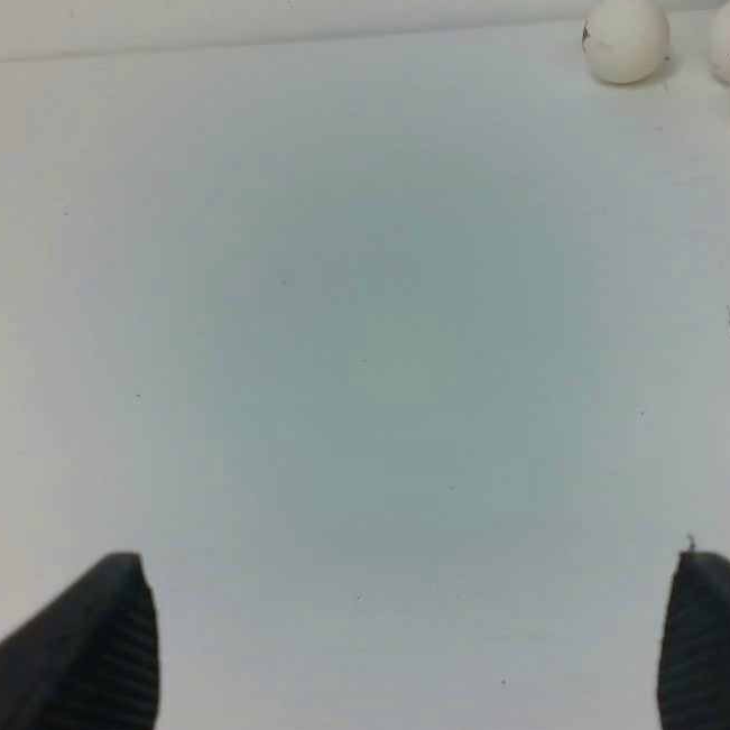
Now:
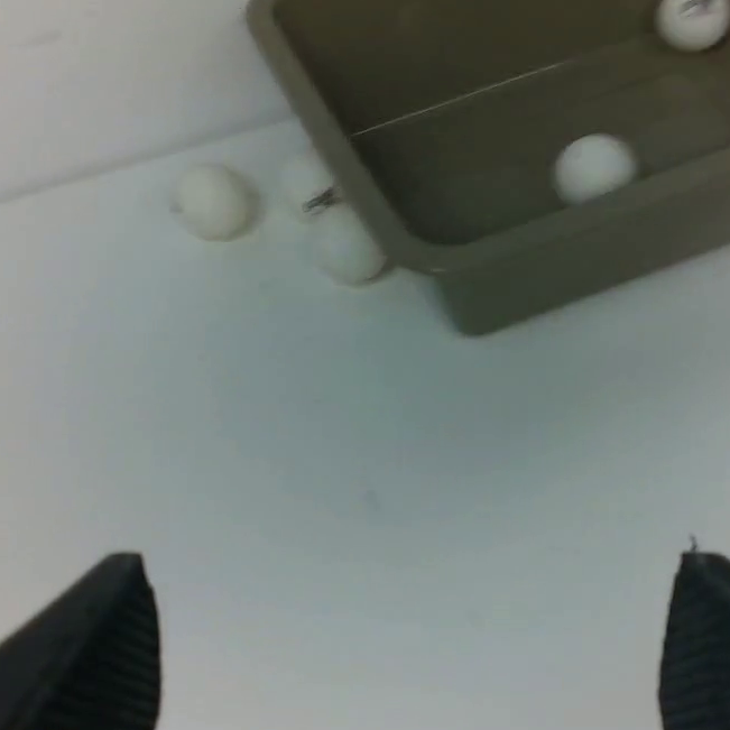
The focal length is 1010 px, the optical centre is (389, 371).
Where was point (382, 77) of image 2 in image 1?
out of view
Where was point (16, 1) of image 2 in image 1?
out of view
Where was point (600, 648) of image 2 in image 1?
out of view
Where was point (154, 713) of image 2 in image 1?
on the gripper
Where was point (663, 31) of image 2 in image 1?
out of view
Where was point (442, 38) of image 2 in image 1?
out of view
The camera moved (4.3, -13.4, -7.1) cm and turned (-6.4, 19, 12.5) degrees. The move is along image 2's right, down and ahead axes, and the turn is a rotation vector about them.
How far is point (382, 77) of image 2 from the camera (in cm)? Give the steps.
In image 1: out of view, so can't triangulate
Depth ≈ 57.1 cm
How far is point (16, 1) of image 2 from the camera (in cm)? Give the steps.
In image 1: out of view, so can't triangulate
Depth ≈ 50.0 cm
